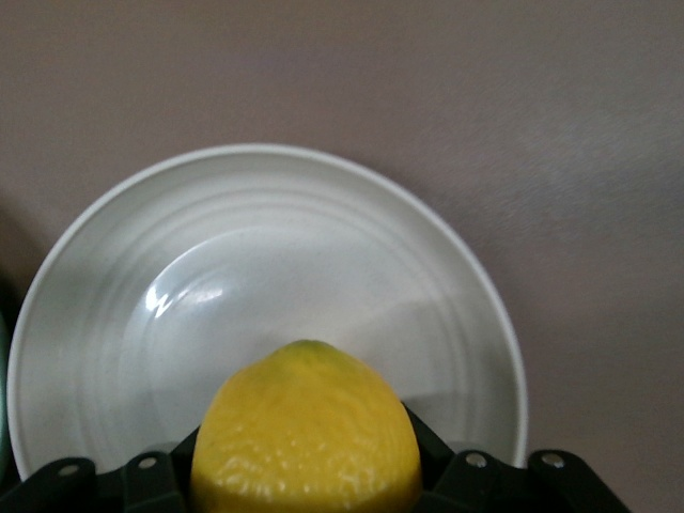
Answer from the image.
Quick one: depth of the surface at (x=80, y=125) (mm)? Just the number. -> 174
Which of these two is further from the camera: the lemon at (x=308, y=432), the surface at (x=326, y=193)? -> surface at (x=326, y=193)
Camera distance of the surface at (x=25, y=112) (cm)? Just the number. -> 17.6
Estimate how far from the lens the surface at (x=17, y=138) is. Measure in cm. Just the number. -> 17.7
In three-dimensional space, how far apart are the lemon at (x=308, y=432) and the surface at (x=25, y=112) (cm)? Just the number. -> 18.2
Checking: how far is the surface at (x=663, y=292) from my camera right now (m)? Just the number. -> 0.154
